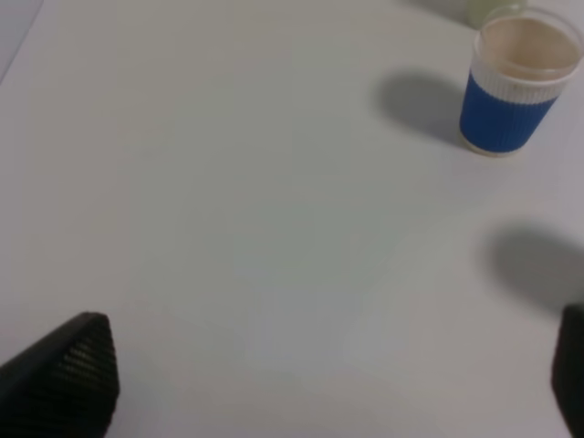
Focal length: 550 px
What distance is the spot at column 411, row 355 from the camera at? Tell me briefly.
Around 13.3 inches.
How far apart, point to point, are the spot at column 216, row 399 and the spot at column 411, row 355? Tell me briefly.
Just about 4.6 inches.
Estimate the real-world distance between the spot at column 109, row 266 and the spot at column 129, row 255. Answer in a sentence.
It's about 0.6 inches.
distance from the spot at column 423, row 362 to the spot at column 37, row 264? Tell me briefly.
10.3 inches or so.
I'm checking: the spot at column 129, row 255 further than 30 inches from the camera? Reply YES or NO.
NO.
